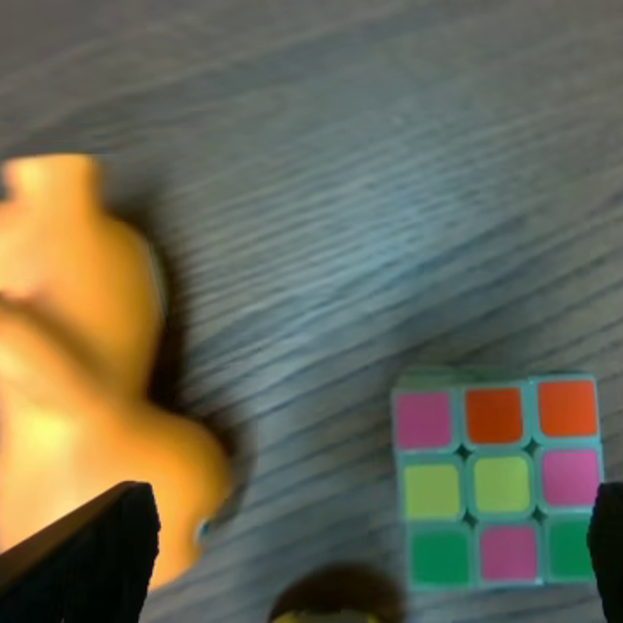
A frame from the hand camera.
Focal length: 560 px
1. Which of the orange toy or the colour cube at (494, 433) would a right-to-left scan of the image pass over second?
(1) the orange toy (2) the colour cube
1
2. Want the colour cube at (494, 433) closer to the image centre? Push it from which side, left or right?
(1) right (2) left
1
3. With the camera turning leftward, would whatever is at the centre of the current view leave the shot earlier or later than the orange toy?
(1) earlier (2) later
1
